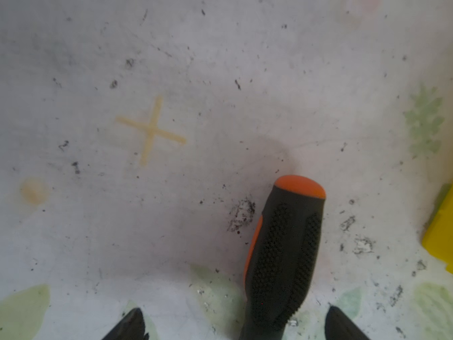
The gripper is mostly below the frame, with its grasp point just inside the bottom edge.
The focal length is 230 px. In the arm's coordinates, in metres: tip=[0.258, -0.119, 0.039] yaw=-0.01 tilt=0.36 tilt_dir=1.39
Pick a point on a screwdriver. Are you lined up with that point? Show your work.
Screwdriver: at (281, 265)
Spot straight below the gripper: (231, 287)
Error right in the picture ≈ 0.020 m
Error up in the picture ≈ 0.022 m
Picture right, in the arm's axes = (cos(yaw), sin(yaw)) = (cos(-0.01), sin(-0.01)) = (1.000, -0.010)
Picture up, in the arm's axes = (-sin(yaw), cos(yaw)) = (0.010, 1.000)
Move = error right × picture right + error up × picture up = 0.020 × (1.000, -0.010) + 0.022 × (0.010, 1.000) = (0.020, 0.022) m
Target = tip + move = (0.258, -0.119) + (0.020, 0.022) = (0.278, -0.097) m
Distance to move = √(0.020² + 0.022²) = 0.030 m
Lined up (within 0.02 m)? 0.030 ≥ 0.02, so no
